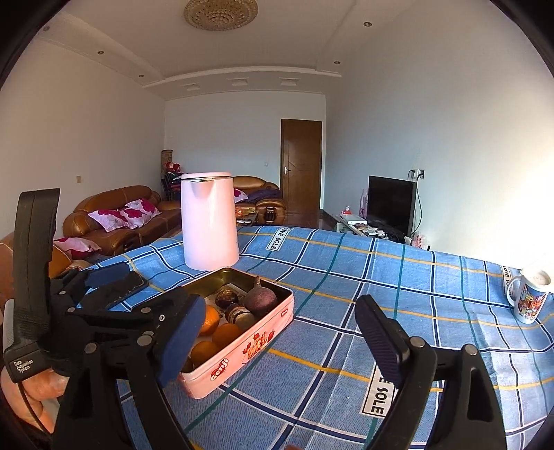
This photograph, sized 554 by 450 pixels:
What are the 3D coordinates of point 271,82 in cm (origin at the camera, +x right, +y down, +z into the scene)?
(-16.5, -308.7, 339.0)

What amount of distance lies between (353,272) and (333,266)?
1.85 inches

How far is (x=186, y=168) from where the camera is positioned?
13.432 ft

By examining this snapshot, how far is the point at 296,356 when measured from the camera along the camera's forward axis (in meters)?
0.240

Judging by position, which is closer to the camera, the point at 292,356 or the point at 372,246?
the point at 292,356

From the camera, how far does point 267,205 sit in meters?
3.460

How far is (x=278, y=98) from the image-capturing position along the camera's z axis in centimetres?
385.0

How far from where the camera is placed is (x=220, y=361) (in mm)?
188

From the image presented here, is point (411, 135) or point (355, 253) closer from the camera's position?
point (355, 253)

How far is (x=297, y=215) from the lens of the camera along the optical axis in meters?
4.493

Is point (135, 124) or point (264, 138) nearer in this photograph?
point (135, 124)

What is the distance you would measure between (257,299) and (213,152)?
4.426 m

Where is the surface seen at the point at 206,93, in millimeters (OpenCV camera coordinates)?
(-1599, -3145, 3651)

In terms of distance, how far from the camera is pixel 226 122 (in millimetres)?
3901

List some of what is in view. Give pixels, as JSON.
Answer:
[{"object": "white printed ceramic mug", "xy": [529, 299]}]

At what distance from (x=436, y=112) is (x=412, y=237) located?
106.8cm

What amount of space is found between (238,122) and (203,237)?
14.129 feet

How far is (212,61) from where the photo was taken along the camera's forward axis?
2508 millimetres
